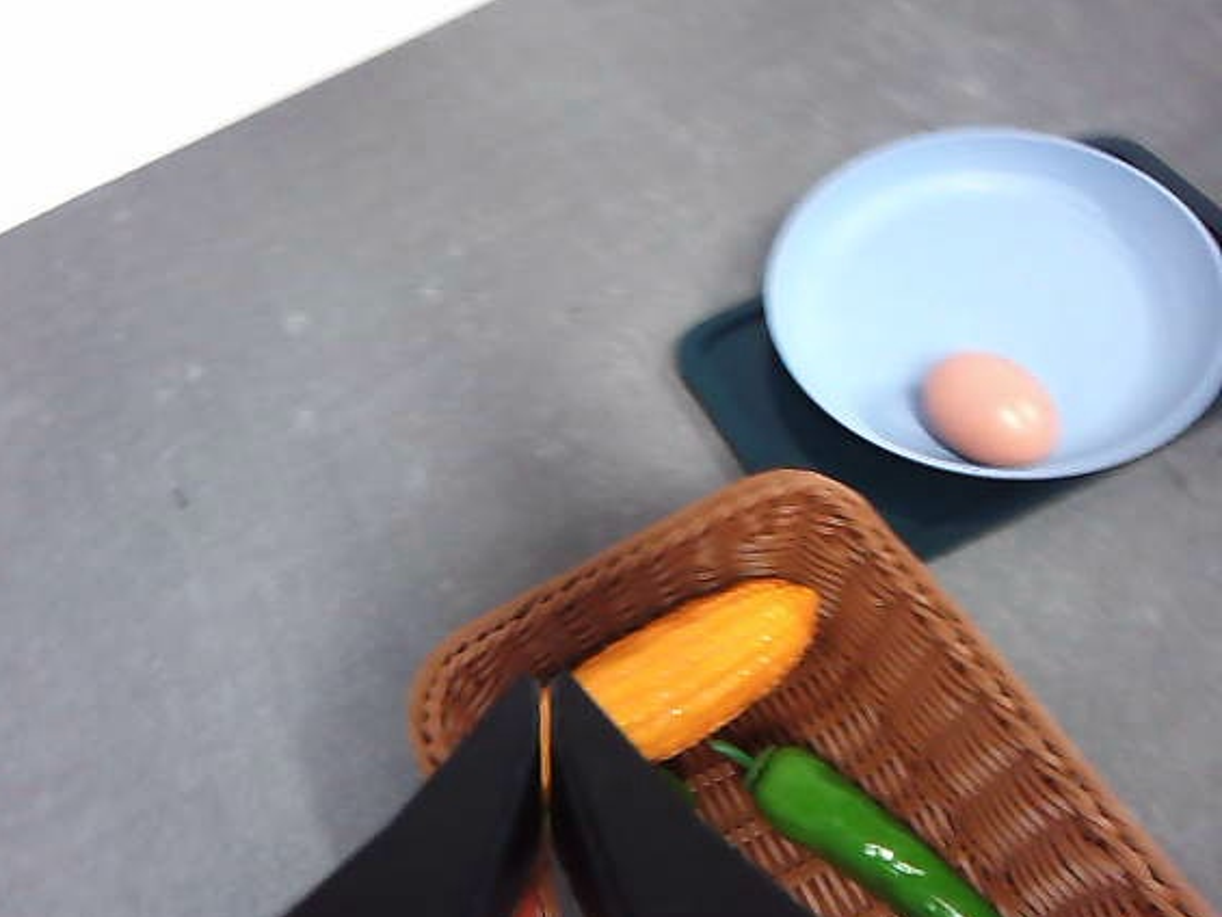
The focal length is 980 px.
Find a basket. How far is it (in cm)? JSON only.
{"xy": [902, 695], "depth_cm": 37.8}
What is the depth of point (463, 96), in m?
0.67
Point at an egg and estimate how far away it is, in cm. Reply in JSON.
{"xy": [989, 409], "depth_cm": 42.2}
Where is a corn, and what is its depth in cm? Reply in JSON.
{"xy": [682, 678], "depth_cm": 36.8}
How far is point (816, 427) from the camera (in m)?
0.48
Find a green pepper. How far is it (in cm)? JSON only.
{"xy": [816, 807], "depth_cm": 34.8}
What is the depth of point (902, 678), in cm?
37.7
